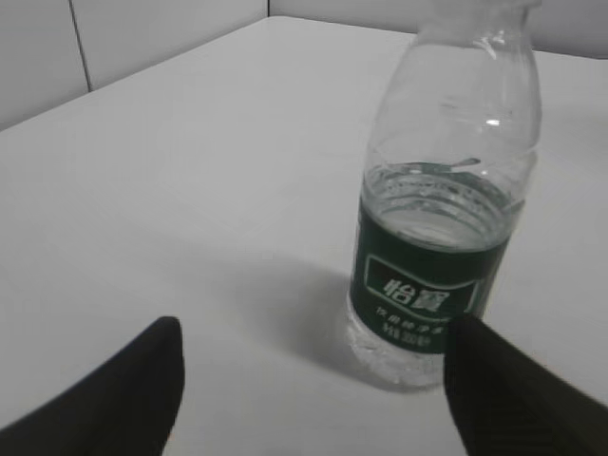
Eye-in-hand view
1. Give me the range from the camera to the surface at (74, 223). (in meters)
0.297 meters
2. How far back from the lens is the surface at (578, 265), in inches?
11.6 inches
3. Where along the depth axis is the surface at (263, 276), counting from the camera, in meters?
0.274 meters
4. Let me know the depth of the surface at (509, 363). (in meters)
0.091 meters
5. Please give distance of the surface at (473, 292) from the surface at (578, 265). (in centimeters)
15.2 centimeters
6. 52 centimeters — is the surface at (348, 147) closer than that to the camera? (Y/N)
Y
